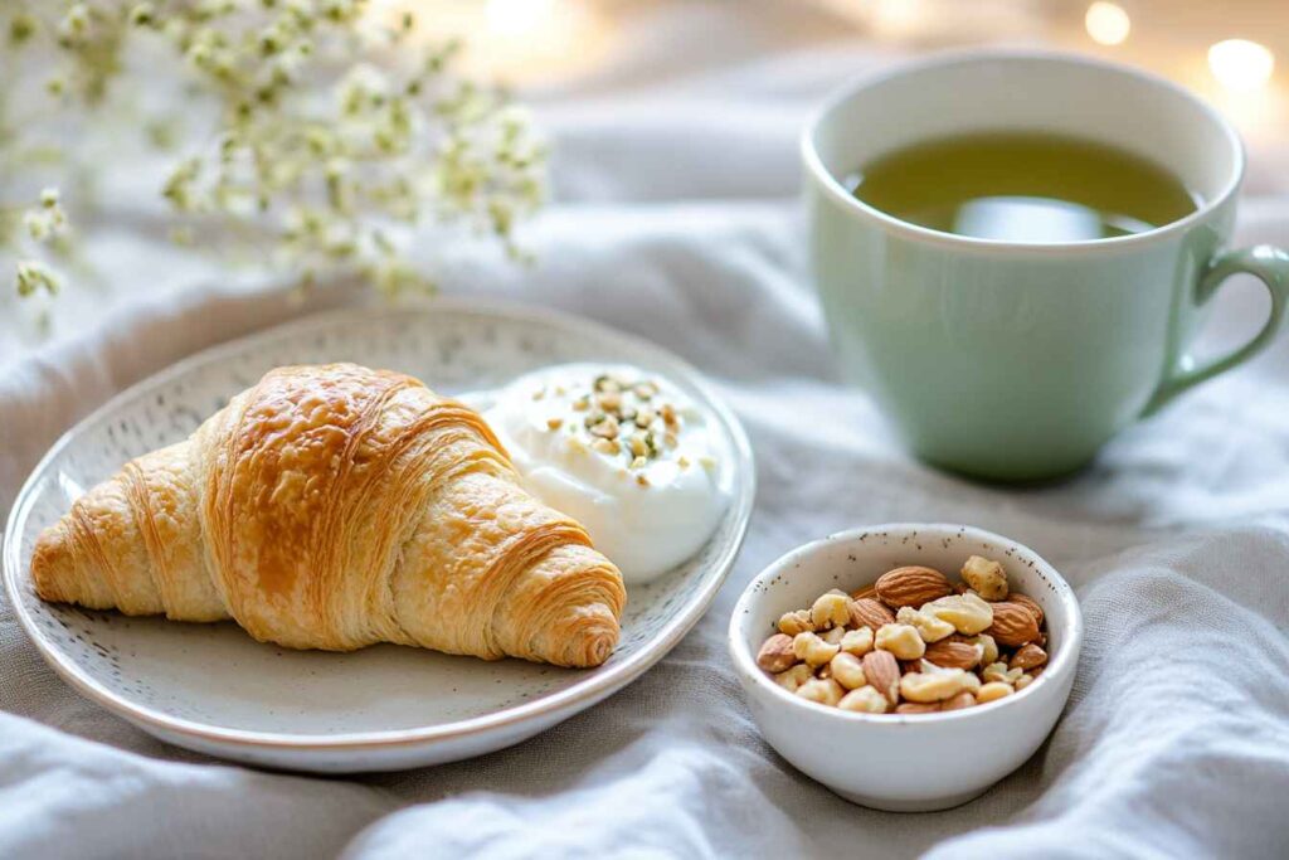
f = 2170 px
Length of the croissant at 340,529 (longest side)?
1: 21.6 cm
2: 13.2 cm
2

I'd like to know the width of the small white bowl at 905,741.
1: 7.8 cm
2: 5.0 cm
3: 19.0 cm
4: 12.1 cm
1

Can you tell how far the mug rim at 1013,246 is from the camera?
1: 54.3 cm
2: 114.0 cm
1

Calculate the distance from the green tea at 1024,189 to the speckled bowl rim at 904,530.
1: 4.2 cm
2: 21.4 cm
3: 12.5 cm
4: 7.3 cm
3

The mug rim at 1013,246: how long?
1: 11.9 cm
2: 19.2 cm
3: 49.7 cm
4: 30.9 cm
1

